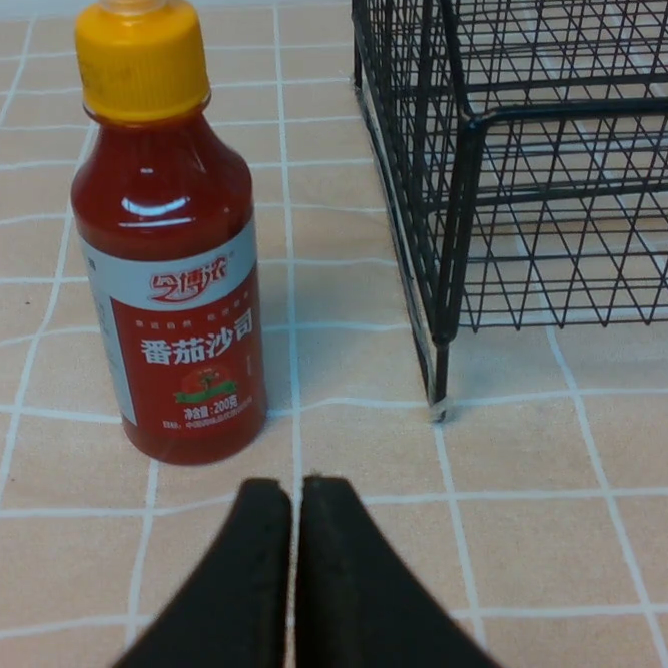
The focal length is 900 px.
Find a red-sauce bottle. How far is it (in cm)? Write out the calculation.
Location: (163, 198)
Edge pixels: (73, 211), (251, 196)
Apparent size = √((251 − 73)² + (211 − 196)²) = 179 px
True size ≈ 4.8 cm
Distance = focal length × true size ÷ apparent size = 900 × 4.8 ÷ 179 = 24.1 cm
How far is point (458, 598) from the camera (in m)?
0.264
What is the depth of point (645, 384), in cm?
32.8
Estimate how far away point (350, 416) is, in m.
0.318
